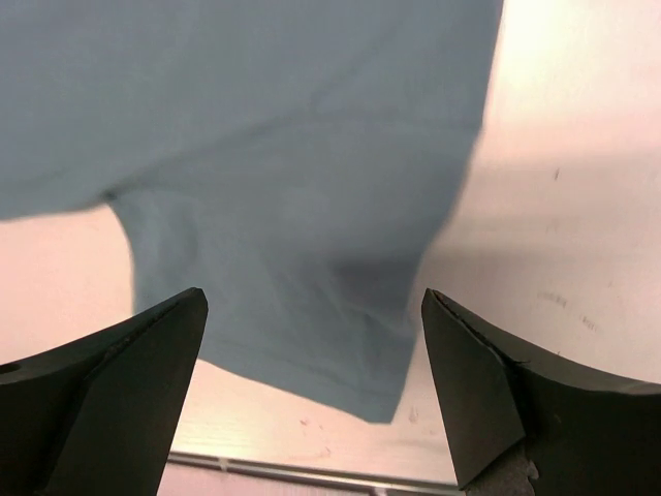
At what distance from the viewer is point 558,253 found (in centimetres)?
20.4

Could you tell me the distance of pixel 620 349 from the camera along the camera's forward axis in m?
0.214

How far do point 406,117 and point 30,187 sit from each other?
24.7 centimetres

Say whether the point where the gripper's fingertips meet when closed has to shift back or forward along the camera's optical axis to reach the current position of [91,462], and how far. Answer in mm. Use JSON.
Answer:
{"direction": "back", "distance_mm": 70}

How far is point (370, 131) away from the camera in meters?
0.205

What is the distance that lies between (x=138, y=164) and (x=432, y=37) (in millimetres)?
178

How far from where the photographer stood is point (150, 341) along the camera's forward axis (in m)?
0.104

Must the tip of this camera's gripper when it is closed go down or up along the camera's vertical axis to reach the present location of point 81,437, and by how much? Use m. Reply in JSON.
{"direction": "down", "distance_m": 0.018}

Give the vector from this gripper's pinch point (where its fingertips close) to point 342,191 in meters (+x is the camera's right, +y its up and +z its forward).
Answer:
(0.013, 0.050, 0.070)

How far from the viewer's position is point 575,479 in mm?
63

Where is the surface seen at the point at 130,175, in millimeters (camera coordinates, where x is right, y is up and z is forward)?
(-122, 48, 245)

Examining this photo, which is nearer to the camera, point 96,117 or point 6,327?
point 96,117

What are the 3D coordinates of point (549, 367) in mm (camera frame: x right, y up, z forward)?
(43, -22, 79)

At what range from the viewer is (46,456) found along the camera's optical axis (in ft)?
0.222

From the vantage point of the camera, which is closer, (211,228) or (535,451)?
(535,451)

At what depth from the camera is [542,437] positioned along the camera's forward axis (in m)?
0.067

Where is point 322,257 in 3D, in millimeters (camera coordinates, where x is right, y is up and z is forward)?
(-5, -2, 236)

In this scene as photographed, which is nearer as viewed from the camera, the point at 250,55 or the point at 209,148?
the point at 250,55

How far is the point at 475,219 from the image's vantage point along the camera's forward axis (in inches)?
8.18

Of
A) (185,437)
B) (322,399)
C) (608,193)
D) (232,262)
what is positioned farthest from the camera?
(185,437)

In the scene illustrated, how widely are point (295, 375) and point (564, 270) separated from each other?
174mm

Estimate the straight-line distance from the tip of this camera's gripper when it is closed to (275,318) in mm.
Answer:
116

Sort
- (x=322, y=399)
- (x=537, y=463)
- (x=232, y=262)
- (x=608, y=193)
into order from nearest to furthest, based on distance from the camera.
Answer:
(x=537, y=463)
(x=608, y=193)
(x=232, y=262)
(x=322, y=399)

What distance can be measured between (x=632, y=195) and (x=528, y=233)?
1.87 inches

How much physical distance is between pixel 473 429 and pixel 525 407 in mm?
30

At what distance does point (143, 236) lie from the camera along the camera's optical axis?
0.260 metres
